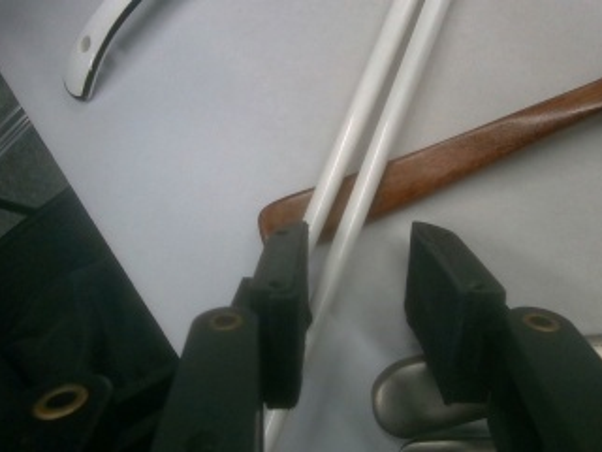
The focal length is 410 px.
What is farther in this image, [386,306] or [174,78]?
[174,78]

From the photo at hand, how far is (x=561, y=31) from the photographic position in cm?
11.7

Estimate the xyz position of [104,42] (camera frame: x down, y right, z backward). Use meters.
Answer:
(-0.070, -0.075, -0.159)

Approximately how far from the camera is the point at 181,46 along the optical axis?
160 mm

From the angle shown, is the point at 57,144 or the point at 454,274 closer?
the point at 454,274

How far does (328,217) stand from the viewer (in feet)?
0.396

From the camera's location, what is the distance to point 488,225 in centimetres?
11.0

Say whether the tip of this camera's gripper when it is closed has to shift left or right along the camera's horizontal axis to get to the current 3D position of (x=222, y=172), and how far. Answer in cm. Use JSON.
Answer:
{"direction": "left", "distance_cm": 4.1}

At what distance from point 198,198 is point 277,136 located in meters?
0.034

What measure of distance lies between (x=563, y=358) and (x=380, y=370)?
5.9 centimetres

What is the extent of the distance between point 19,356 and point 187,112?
16.4 centimetres

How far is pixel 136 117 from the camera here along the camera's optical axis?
0.518 ft

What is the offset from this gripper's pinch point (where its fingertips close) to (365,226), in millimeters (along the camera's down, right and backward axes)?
(-6, 5, -9)

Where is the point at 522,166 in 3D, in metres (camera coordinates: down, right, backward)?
(-0.017, 0.062, -0.111)

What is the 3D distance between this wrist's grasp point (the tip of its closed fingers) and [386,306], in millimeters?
18

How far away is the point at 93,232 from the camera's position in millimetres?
283

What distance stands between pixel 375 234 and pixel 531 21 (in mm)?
81

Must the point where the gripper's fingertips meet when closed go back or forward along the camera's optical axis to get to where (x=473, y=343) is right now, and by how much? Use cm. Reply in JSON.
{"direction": "back", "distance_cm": 4.4}

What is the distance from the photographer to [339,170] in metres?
0.123

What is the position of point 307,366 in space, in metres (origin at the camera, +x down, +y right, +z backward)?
(0.040, 0.002, -0.115)

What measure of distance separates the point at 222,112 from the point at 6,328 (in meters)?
0.251

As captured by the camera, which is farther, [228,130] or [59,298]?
[59,298]

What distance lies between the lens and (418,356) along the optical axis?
0.338 feet

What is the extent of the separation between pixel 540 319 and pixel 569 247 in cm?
4.8

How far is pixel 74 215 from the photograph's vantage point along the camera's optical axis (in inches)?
11.67

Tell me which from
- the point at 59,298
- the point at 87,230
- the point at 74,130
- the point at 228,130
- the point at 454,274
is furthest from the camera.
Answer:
the point at 87,230

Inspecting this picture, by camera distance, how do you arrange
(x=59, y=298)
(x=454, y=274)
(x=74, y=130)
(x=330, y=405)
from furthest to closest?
1. (x=59, y=298)
2. (x=74, y=130)
3. (x=330, y=405)
4. (x=454, y=274)
